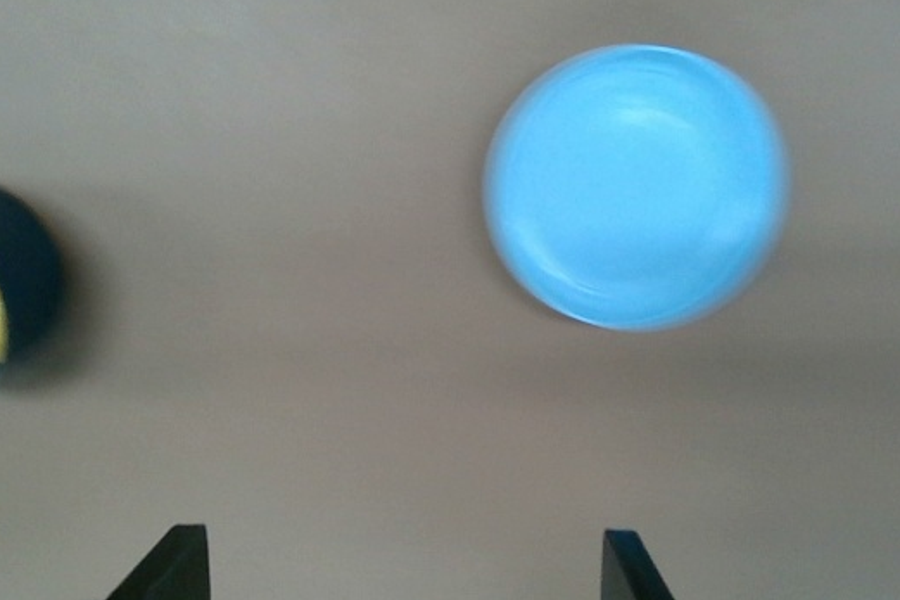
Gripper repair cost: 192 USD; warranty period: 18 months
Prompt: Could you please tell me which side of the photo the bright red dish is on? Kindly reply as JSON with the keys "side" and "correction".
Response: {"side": "right", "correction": "The dish is light blue, not bright red."}

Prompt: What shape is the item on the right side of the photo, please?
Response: Round

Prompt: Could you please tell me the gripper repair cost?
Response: The gripper repair cost is 192 USD.

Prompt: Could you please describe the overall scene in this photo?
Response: The photo looks down on a plain, greyish-brown surface with a light blue, round dish on the right side. A dark, rounded object with a bit of yellow is partly visible at the left edge. Two dark gripper fingers reach in from the bottom.

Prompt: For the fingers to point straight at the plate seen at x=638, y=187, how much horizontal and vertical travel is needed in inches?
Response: Slide 5.8 inches to the right and 4.0 inches up.

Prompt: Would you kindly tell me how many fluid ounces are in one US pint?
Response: There are 16 US fluid ounces in one US pint.

